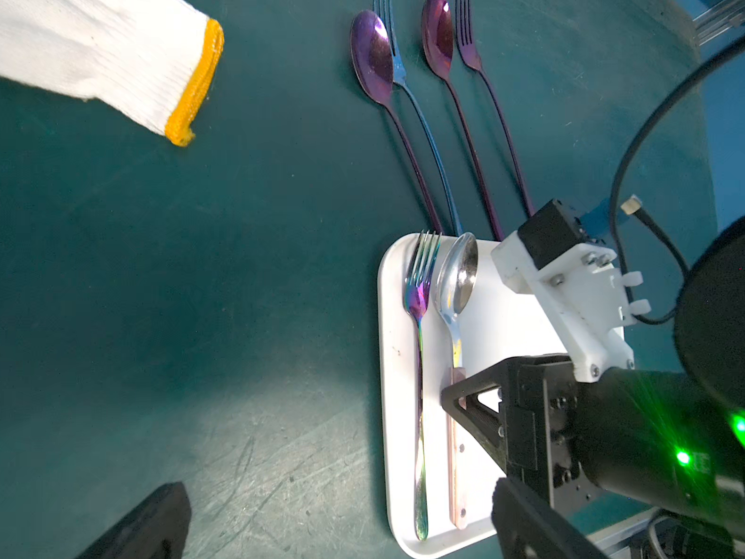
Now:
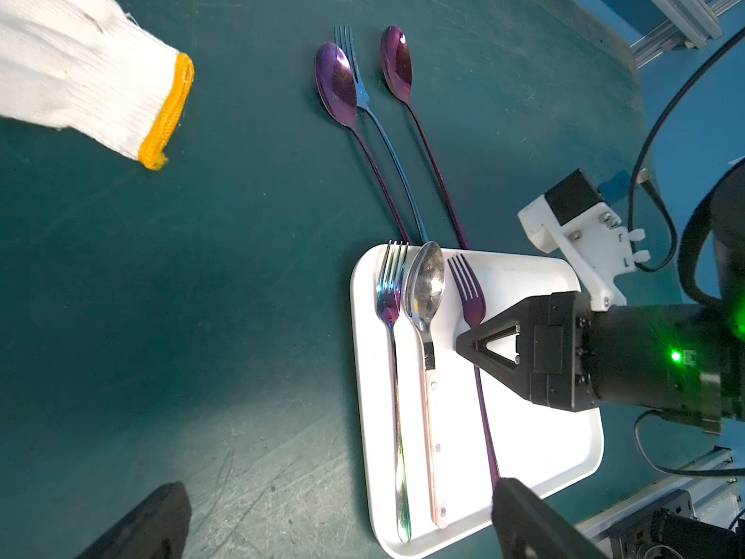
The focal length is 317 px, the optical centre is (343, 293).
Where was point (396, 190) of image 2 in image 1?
[430, 175]
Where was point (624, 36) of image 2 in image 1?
[687, 9]
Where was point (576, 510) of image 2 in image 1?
[597, 517]
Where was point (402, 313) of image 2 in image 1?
[432, 307]
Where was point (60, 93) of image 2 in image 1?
[86, 60]
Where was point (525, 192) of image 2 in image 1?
[566, 182]
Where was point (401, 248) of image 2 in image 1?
[433, 238]
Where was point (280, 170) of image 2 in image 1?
[310, 150]
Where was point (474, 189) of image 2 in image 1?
[513, 177]
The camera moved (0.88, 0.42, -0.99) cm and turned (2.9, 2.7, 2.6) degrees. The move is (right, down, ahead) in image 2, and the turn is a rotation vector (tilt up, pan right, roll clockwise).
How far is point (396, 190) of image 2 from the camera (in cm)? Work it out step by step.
Same point in image 1: (430, 175)
Lens distortion: small
With the camera's turn undone = (430, 175) rotated by (-2.9, -2.7, -2.6) degrees = (408, 191)
Parallax in x = 408 - 396 = 12 px
Pixels from centre = 408 - 343 = 65 px
Depth = (focal length * move right - pixels from centre * move ahead) / parallax = (317 * 0.88 - 65 * (-0.99)) / 12 = (278.96 - (-64.35)) / 12 = 343.31 / 12 = 28.6 cm
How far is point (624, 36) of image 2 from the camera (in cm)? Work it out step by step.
Same point in image 1: (687, 9)
Lens distortion: small, but non-square pixels can throw off triangulation
Estimated depth ~ 57.7 cm
